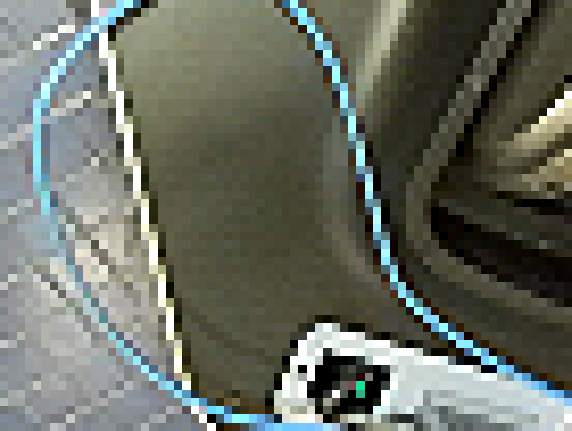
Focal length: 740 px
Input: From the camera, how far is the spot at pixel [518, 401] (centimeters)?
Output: 39.5
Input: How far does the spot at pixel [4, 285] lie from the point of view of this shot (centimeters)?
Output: 65.7
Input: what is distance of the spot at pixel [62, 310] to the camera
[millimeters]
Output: 677
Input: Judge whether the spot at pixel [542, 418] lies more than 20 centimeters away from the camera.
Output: yes
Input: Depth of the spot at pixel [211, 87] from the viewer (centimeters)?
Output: 31.0
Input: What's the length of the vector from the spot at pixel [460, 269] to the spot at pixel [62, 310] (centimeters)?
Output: 44.0
